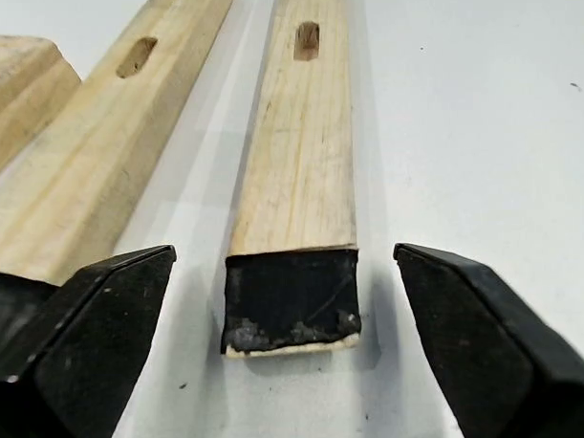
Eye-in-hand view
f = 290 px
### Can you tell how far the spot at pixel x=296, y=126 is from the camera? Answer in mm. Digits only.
115

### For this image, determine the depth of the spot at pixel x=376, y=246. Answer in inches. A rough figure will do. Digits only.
4

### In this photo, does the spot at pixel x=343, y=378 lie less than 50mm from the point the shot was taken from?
No.

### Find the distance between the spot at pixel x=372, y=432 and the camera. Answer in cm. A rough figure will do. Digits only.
8

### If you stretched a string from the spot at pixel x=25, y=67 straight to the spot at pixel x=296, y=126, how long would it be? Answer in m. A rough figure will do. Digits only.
0.13

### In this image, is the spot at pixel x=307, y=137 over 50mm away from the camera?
Yes.

